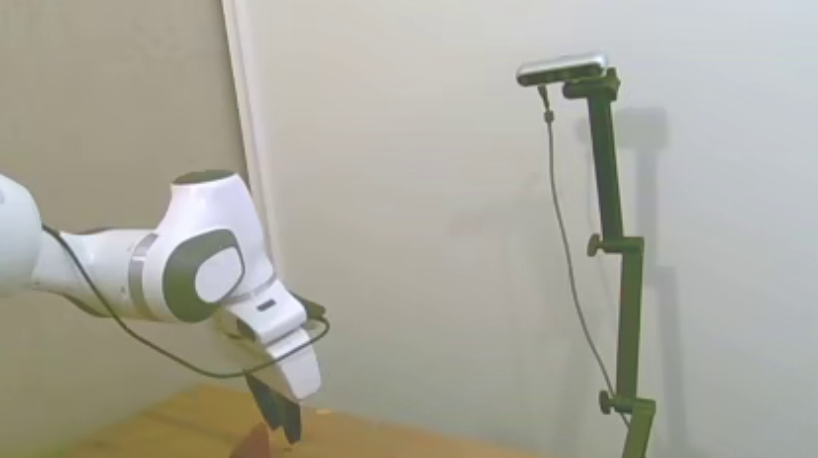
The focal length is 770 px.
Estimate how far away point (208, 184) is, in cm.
78.9
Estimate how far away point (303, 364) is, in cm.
83.1
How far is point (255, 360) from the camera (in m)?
0.888
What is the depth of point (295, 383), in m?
0.830
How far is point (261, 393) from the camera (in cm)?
95.2
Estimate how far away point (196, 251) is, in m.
0.746
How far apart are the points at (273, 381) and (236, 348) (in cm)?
8.3
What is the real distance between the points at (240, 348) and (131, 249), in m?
0.205
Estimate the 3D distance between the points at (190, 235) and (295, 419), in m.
0.287
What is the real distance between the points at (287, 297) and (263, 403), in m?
0.174
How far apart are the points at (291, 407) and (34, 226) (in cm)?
41.8
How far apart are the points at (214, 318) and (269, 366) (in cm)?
8.1
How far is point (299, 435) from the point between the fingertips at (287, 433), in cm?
2.6
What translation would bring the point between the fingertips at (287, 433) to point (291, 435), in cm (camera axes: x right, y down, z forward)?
0.6, -0.3, -3.0
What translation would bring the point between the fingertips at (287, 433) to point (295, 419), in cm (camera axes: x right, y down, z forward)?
1.1, -2.3, -3.7
